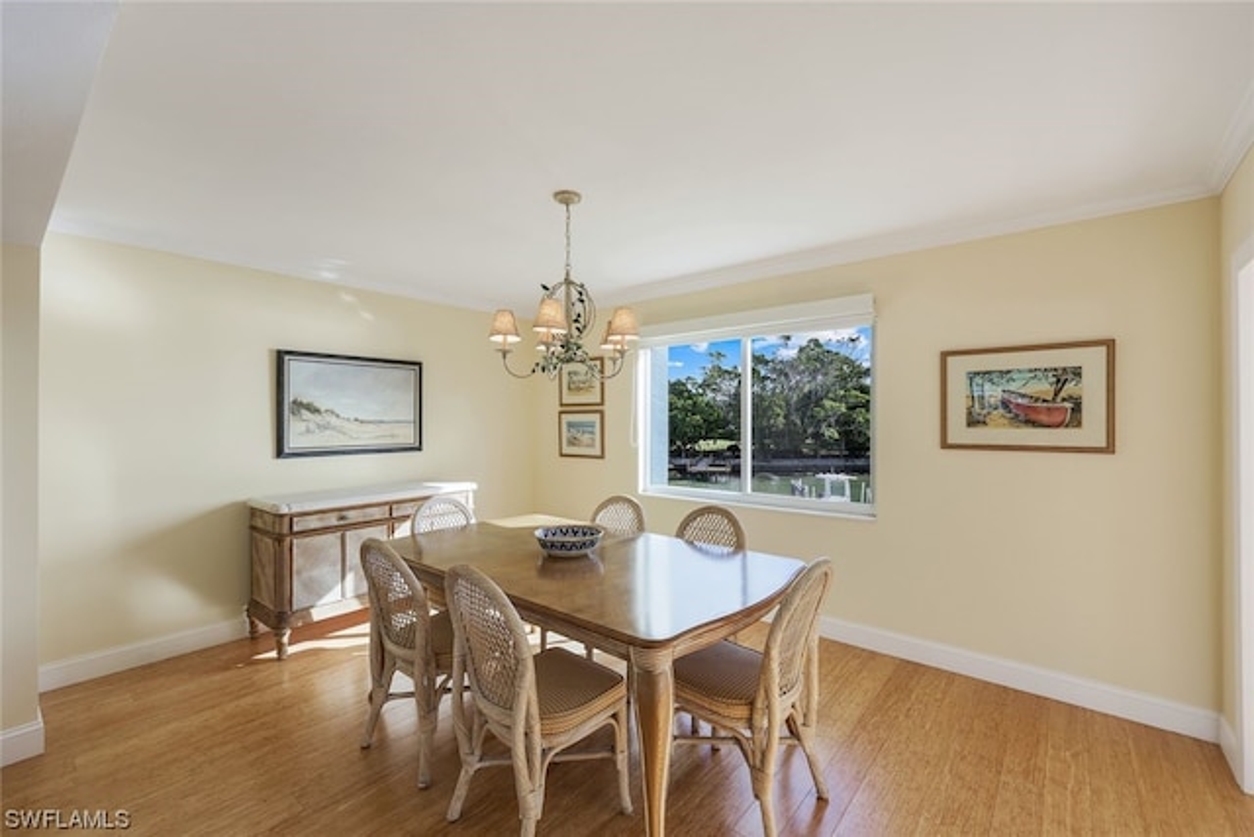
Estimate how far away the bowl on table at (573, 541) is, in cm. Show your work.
Opposite edges: (536, 540), (603, 537)
Actual size ~ 31.4 cm
Size in pixels = sqrt((603 - 536)**2 + (540 - 537)**2) = 67 px
Focal length ~ 540 px
Distance from the camera = focal length * actual size / size in pixels = 540 * 31.4 / 67 = 253.1 cm
